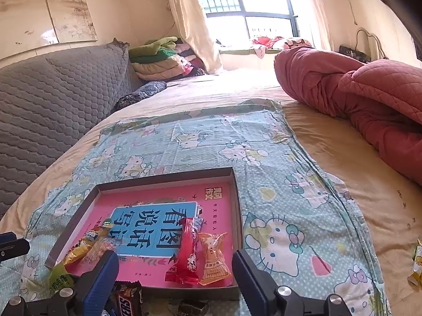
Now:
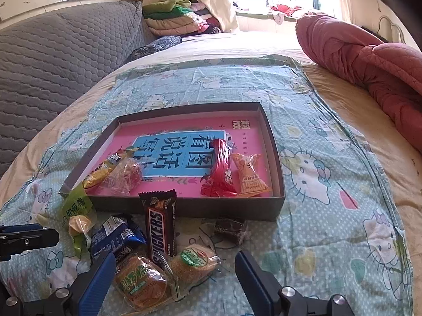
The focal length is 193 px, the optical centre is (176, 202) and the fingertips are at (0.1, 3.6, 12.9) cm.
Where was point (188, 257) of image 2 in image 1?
out of view
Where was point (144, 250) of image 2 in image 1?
out of view
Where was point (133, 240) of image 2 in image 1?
out of view
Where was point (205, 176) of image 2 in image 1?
[173, 257]
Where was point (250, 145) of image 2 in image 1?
[219, 219]
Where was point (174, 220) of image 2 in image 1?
[142, 304]
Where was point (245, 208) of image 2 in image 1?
[206, 293]
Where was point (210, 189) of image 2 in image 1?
[174, 276]
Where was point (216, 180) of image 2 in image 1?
[179, 268]
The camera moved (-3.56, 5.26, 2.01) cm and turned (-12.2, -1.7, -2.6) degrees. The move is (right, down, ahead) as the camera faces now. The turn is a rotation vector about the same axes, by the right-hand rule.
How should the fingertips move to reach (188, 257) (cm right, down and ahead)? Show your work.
In image 1: out of view, so can't triangulate
Depth ≈ 16.3 cm
Right of the camera ≈ 1.0 cm
Down from the camera ≈ 4.8 cm
Offset = (right, down, depth) - fingertips = (1.0, 4.8, 16.3) - (0.1, 3.6, 12.9) = (0.9, 1.2, 3.4) cm
Between the fingers? no
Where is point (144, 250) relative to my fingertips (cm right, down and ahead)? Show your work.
In image 1: out of view, so can't triangulate
Depth ≈ 19.2 cm
Right of the camera ≈ -3.3 cm
Down from the camera ≈ 5.0 cm
Offset = (right, down, depth) - fingertips = (-3.3, 5.0, 19.2) - (0.1, 3.6, 12.9) = (-3.4, 1.4, 6.3) cm
Between the fingers? no
